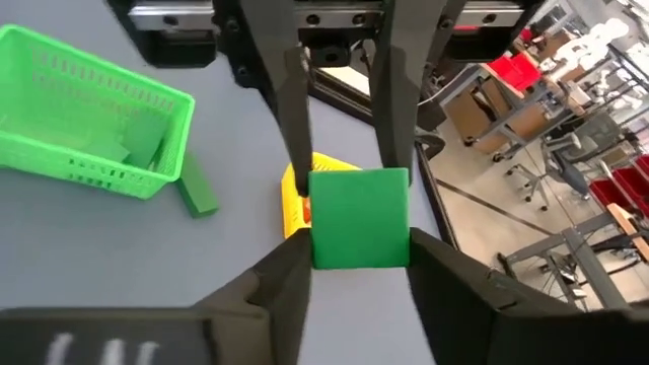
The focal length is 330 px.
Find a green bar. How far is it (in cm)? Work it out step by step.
Location: (195, 191)
Endpoints: (179, 192), (206, 178)
Apparent size = √((206 − 179)² + (192 − 178)²) = 30 px
Real size ≈ 2.9 cm
Distance = focal length × real size / apparent size = 330 × 2.9 / 30 = 31.9 cm
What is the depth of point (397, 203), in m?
0.095
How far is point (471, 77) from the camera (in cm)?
302.1
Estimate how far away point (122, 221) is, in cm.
28.2
